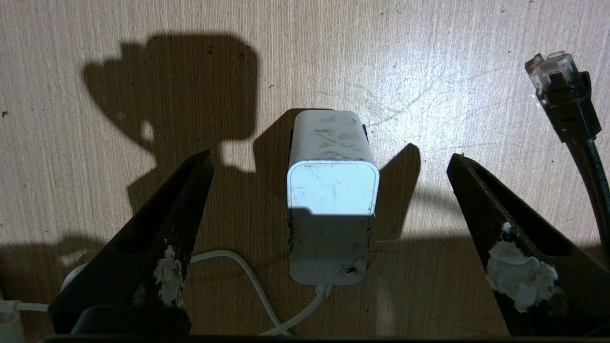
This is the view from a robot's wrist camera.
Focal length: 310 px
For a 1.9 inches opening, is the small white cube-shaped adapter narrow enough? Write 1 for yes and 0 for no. 1
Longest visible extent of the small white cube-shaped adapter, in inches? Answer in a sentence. Tip to tip, the small white cube-shaped adapter measures about 2.5 inches.
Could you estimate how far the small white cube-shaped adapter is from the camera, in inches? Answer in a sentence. The range from the camera to the small white cube-shaped adapter is 3.7 inches.
